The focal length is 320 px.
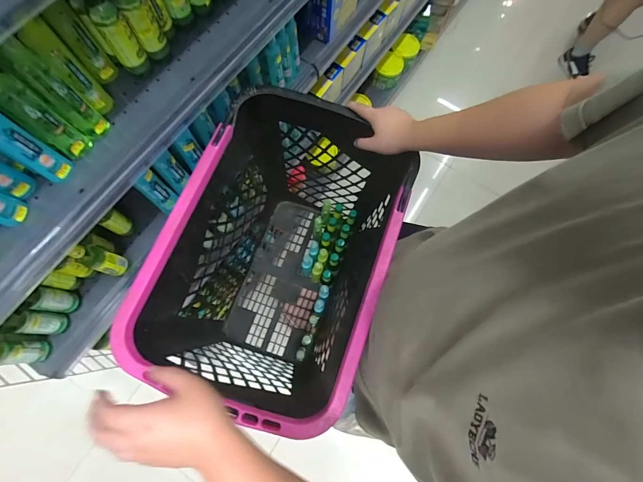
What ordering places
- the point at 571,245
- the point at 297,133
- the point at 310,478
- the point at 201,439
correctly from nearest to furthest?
the point at 571,245 < the point at 201,439 < the point at 297,133 < the point at 310,478

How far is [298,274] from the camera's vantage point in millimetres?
967

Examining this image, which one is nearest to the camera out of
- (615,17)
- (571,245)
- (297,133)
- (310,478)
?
(571,245)

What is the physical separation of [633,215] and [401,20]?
54.45 inches

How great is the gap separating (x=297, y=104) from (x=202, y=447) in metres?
0.57

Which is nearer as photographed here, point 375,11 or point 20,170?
point 20,170

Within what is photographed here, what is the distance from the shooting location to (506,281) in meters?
0.25

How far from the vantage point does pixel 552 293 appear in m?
0.21

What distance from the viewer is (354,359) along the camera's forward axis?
0.49m

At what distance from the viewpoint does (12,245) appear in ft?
1.47

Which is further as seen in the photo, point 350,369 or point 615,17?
point 615,17

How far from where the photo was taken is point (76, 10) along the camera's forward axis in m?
0.42

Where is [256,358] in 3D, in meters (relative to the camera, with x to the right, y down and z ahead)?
(-0.163, 0.296, 0.807)

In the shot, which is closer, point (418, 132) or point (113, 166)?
point (113, 166)

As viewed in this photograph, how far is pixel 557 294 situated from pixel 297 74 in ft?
2.48

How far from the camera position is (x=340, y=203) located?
920mm

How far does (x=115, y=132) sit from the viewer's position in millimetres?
490

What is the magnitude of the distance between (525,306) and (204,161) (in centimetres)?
53.3

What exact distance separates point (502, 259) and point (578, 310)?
77 mm

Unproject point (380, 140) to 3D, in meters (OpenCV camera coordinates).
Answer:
(0.107, -0.182, 0.578)

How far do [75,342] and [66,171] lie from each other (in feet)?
1.24

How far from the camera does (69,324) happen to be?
0.63 metres

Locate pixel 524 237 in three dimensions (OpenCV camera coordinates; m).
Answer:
(0.160, -0.003, 0.252)
